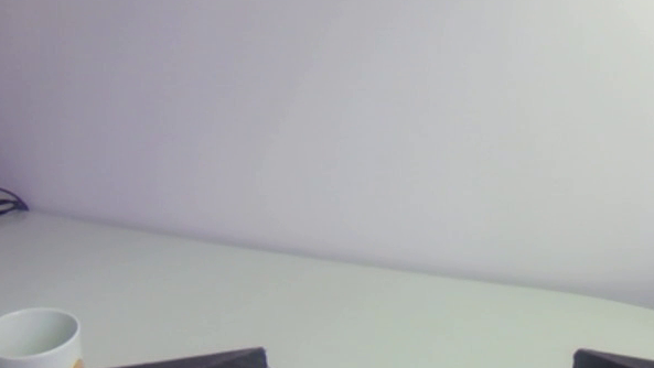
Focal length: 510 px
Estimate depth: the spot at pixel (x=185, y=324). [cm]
55 centimetres from the camera.
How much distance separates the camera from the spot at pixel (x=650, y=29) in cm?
It's 60 centimetres away.
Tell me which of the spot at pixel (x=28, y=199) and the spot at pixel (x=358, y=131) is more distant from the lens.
I think the spot at pixel (x=28, y=199).
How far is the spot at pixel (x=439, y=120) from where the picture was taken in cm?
The spot at pixel (x=439, y=120) sits about 71 centimetres away.
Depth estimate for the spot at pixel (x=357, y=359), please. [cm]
50 centimetres from the camera.
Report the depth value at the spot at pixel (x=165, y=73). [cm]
Depth: 82 centimetres.
